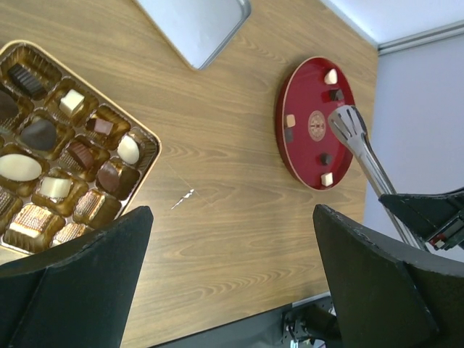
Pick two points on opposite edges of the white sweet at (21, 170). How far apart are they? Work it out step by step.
Real span ≈ 2.7 cm
Endpoints: (21, 154), (21, 180)
Apparent span = 180 - 154 = 26 px
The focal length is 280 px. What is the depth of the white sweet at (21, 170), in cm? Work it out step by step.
Depth = focal length · real span / apparent span = 280 · 2.7 / 26 = 29.1 cm
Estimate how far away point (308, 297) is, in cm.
69.0
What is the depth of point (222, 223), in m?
0.506
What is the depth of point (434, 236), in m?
0.365
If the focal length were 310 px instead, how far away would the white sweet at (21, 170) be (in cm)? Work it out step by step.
Depth = focal length · real span / apparent span = 310 · 2.7 / 26 = 32.2 cm
